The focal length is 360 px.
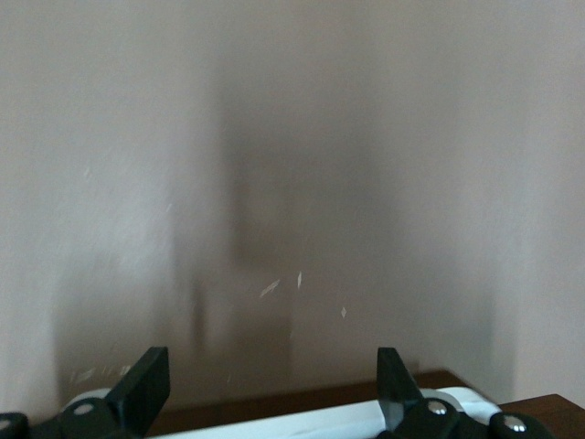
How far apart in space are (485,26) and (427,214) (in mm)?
170

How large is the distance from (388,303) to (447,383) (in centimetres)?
9.1

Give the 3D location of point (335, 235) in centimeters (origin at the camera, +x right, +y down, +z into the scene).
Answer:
(3.2, 1.0, 28.4)

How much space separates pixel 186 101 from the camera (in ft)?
0.815

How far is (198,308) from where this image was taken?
0.262 m

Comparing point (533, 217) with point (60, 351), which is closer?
point (60, 351)

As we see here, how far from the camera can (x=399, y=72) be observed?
0.937 ft

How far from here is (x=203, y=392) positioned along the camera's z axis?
26.8 cm

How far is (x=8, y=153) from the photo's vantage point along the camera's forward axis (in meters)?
0.225

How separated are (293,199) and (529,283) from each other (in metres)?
0.243

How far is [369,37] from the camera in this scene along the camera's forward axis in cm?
27.7

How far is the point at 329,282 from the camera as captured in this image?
0.938 ft

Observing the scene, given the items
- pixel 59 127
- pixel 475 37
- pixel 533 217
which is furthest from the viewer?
pixel 533 217

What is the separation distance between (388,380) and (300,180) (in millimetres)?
174

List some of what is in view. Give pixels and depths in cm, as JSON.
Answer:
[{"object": "white handle", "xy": [302, 422], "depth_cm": 16.4}]

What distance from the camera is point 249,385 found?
0.905ft

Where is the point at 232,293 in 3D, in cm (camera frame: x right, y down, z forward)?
(-4.7, 5.3, 26.8)

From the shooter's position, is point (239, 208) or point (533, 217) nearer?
point (239, 208)
